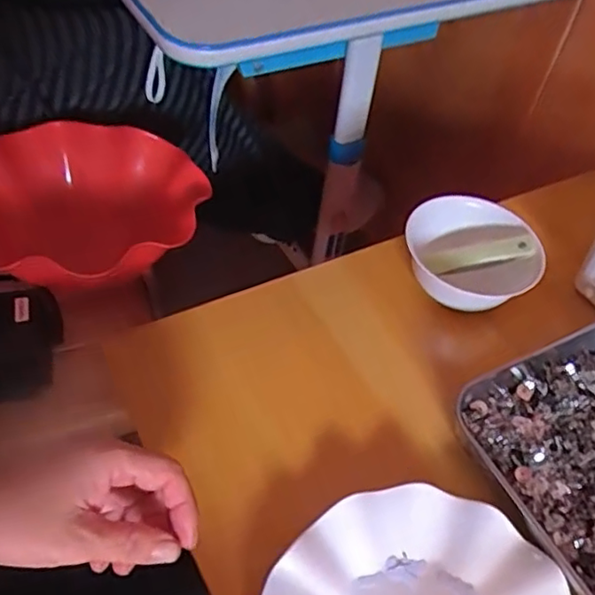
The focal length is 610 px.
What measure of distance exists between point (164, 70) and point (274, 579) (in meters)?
0.548

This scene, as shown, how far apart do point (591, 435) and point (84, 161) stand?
20.60 inches

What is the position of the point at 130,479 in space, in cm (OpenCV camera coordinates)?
(-8.9, 9.7, 32.0)

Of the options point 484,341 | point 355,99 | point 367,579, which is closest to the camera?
point 367,579

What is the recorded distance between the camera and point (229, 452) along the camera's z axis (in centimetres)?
49.3

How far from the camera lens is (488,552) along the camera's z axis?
0.373 meters

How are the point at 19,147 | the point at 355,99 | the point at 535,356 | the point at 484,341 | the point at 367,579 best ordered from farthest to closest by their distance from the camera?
1. the point at 355,99
2. the point at 19,147
3. the point at 484,341
4. the point at 535,356
5. the point at 367,579

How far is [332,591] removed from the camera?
351 millimetres

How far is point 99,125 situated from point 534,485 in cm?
52.6

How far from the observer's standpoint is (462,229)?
0.536m

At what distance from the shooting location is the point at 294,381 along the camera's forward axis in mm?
486

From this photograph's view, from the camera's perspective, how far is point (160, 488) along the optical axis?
32.8 cm

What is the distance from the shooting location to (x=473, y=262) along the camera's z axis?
1.704 ft

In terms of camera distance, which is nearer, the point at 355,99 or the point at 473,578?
the point at 473,578

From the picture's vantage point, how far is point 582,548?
36.7 cm

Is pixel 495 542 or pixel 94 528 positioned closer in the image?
pixel 94 528

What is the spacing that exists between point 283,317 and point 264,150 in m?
0.456

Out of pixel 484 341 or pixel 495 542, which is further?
pixel 484 341

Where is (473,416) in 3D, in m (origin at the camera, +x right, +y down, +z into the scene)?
(0.126, 0.085, 0.426)

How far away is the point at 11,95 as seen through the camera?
68.6 cm

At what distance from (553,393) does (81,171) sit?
486 millimetres

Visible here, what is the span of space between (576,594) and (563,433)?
116mm

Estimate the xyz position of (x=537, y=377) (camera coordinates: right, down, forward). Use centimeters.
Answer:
(18.2, 6.1, 45.4)
